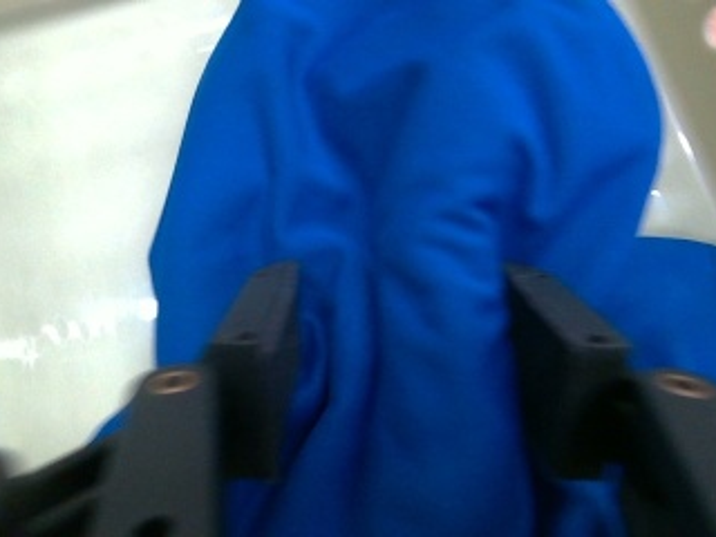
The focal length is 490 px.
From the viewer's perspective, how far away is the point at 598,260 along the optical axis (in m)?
0.099

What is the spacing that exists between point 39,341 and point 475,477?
113mm

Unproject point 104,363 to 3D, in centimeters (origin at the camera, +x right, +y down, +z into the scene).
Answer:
(-6.5, 2.5, 12.4)

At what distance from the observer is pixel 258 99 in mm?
114

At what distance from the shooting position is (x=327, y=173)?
0.109 m

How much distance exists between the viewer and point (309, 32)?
0.383 feet

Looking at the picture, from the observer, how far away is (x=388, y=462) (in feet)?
0.287

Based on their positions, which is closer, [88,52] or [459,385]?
[459,385]

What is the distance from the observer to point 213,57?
120 mm

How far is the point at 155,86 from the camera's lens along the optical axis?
0.452 ft

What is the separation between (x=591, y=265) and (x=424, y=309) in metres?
0.037

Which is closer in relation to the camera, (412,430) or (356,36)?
(412,430)

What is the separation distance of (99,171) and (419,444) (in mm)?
112

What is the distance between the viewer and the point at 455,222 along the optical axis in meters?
0.096

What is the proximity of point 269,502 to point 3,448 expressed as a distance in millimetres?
80

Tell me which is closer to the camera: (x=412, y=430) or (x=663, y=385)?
(x=663, y=385)

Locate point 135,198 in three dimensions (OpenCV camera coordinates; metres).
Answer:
(-0.061, -0.019, 0.132)
